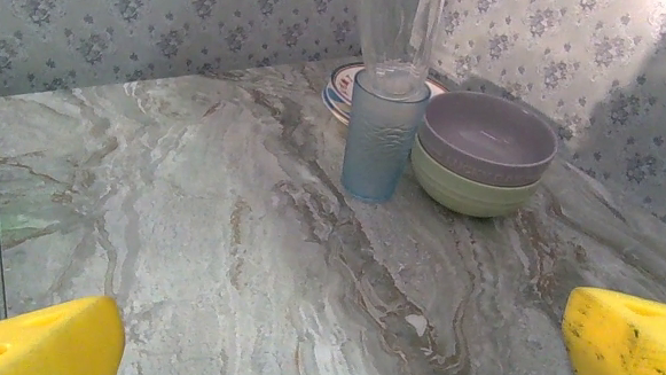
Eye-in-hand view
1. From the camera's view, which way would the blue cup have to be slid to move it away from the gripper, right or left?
Right.
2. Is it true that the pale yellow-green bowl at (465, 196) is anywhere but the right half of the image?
No.
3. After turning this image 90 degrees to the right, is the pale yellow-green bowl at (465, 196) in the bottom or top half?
Bottom.
